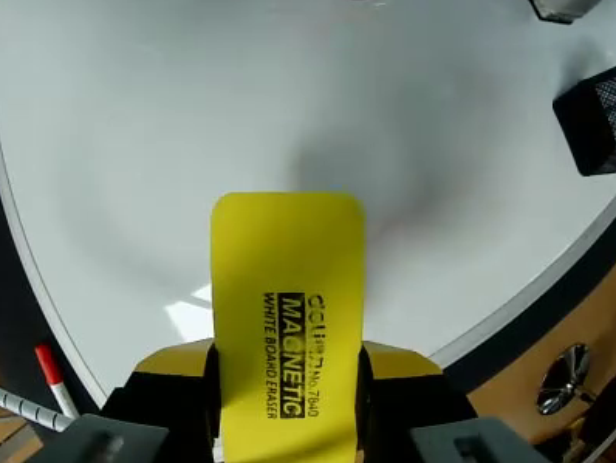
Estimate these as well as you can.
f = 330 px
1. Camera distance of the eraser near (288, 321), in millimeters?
91 mm
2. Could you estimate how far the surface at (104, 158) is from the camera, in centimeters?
19.5 cm
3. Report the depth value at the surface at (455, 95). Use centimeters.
19.8 cm
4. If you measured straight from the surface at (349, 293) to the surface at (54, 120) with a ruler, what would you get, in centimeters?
25.6 cm
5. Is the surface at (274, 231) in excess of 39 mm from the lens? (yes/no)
yes
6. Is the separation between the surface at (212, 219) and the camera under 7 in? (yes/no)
yes
